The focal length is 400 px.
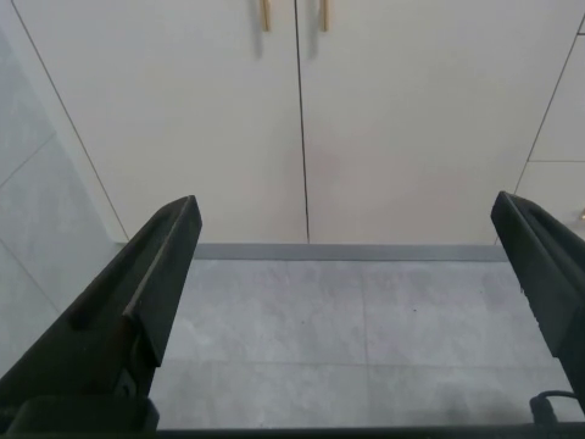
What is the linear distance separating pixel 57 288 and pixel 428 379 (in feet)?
2.472

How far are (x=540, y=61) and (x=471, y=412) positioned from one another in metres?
0.638

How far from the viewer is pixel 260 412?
30.42 inches

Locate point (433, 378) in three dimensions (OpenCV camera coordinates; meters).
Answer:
(0.289, 0.326, 0.783)

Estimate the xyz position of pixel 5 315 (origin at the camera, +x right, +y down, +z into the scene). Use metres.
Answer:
(-0.464, 0.155, 0.664)

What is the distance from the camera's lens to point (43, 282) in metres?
0.745

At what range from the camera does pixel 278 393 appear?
797mm

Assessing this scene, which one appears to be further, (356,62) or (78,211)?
(78,211)

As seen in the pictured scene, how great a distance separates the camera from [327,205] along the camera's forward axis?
84.9 cm

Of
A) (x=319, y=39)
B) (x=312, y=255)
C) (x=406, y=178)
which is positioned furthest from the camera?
(x=312, y=255)

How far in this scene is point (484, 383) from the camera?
0.765 meters

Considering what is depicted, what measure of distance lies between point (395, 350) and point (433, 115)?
1.622ft

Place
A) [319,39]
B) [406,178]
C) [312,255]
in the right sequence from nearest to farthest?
[319,39], [406,178], [312,255]

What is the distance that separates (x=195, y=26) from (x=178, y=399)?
2.277ft

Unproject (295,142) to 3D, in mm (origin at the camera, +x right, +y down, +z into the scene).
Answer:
(7, -145, 744)

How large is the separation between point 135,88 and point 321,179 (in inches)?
14.66

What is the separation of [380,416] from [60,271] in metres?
0.680

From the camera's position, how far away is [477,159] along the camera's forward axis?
731 millimetres

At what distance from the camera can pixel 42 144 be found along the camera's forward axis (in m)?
0.736

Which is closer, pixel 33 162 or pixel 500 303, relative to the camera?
pixel 33 162

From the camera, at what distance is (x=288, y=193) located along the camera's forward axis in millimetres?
833

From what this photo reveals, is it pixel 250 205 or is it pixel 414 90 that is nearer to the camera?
pixel 414 90

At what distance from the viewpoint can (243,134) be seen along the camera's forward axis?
742 millimetres
